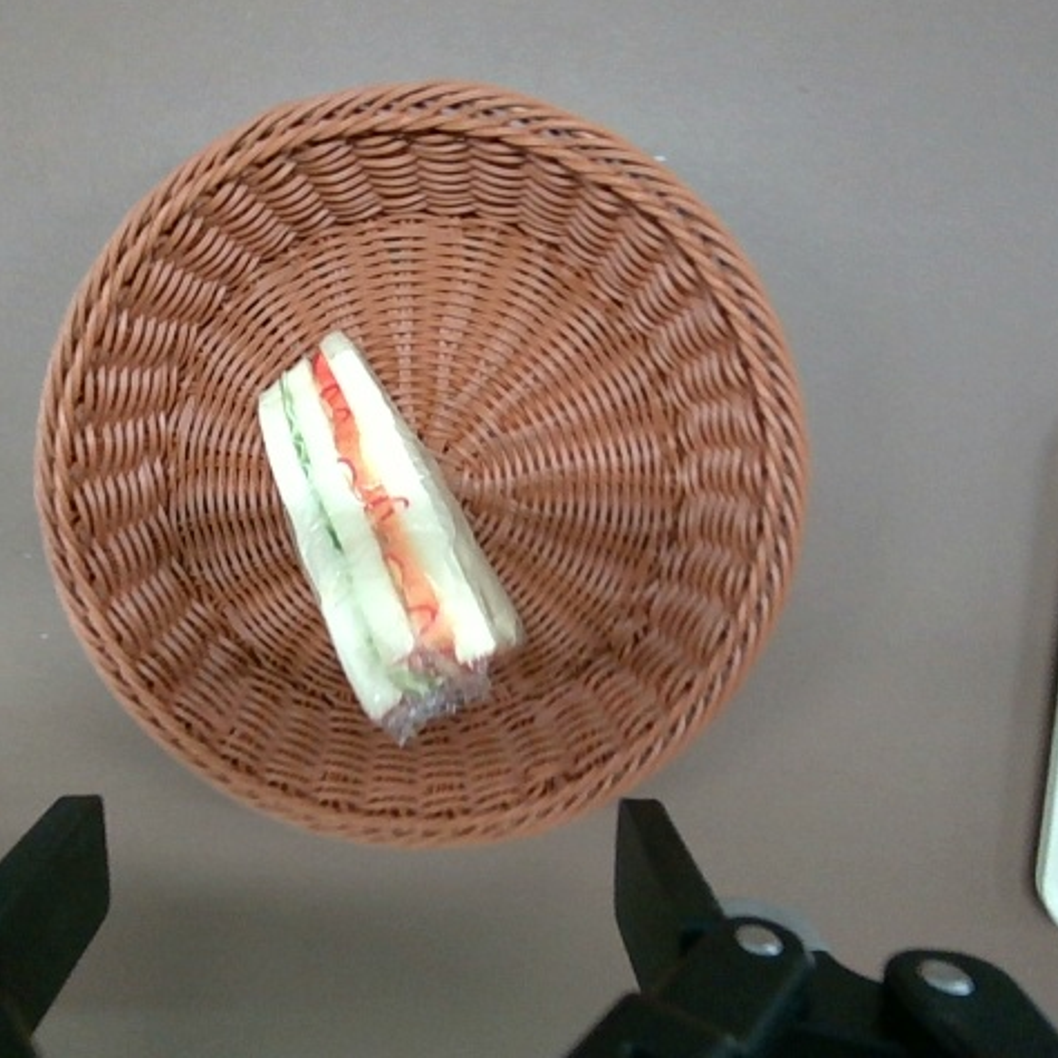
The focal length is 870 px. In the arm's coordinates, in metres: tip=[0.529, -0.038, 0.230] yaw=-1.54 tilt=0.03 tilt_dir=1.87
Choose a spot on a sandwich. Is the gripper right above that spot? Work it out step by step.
Sandwich: pixel (380, 534)
Where the gripper would land: (403, 636)
Gap right in the picture ≈ -0.008 m
Gap up in the picture ≈ 0.029 m
Picture right, in the arm's axes = (cos(yaw), sin(yaw)) = (cos(-1.54), sin(-1.54)) = (0.031, -1.000)
Picture up, in the arm's axes = (-sin(yaw), cos(yaw)) = (1.000, 0.031)
Move = gap right * picture right + gap up * picture up = -0.008 * (0.031, -1.000) + 0.029 * (1.000, 0.031) = (0.029, 0.009) m
Target = tip + move = (0.529, -0.038) + (0.029, 0.009) = (0.558, -0.029) m
Distance to move = sqrt(0.029^2 + 0.009^2) = 0.030 m
Lined up (within 0.02 m)? 0.030 >= 0.02, so no
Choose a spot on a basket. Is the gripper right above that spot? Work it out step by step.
Basket: pixel (159, 657)
Where the gripper would land: (403, 636)
Gap right in the picture ≈ -0.109 m
Gap up in the picture ≈ -0.034 m
Picture right, in the arm's axes = (cos(yaw), sin(yaw)) = (cos(-1.54), sin(-1.54)) = (0.031, -1.000)
Picture up, in the arm's axes = (-sin(yaw), cos(yaw)) = (1.000, 0.031)
Move = gap right * picture right + gap up * picture up = -0.109 * (0.031, -1.000) + (-0.034) * (1.000, 0.031) = (-0.037, 0.108) m
Target = tip + move = (0.529, -0.038) + (-0.037, 0.108) = (0.492, 0.070) m
Distance to move = sqrt((-0.037)^2 + 0.108^2) = 0.114 m
Lined up (within 0.02 m)? 0.114 >= 0.02, so no
